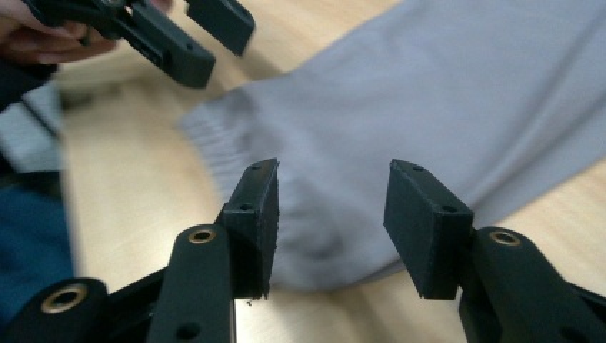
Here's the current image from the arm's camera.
Q1. Tell me: the spot at 176,222 or the spot at 147,92, which is nearer the camera?
(A) the spot at 147,92 (B) the spot at 176,222
A1. B

Q2. Next: the spot at 97,80 or the spot at 538,75, which is closer to the camera?
(A) the spot at 97,80 (B) the spot at 538,75
A2. B

Q3. nearer the camera? the spot at 152,105 or the spot at 376,173
(A) the spot at 376,173 (B) the spot at 152,105
A3. A

Q4. What's the distance to the spot at 107,259 from the camera position?
(A) 112.2 centimeters (B) 16.6 centimeters (C) 59.4 centimeters (D) 31.4 centimeters
A4. B

Q5. How far apart, point to point, are the spot at 97,80 and the spot at 538,75?
(A) 161.0 centimeters (B) 73.8 centimeters (C) 33.8 centimeters (D) 351.3 centimeters
A5. C

